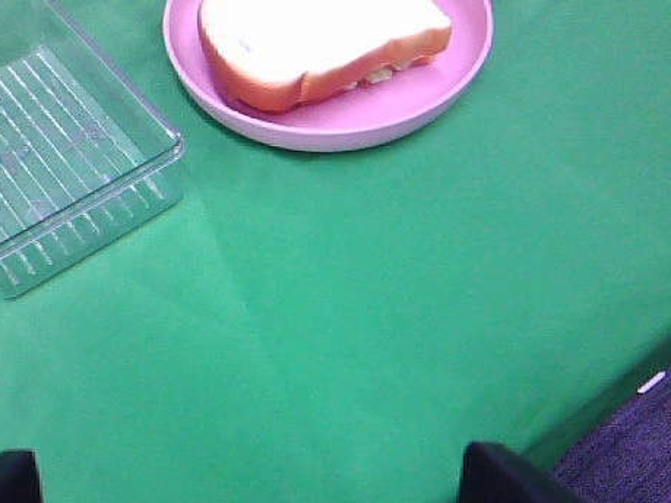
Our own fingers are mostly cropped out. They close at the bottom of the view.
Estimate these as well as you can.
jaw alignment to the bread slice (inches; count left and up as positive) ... [-1.1, +2.5]
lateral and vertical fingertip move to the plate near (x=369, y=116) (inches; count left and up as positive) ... [-3.2, +0.9]
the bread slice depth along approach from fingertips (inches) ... 14.9
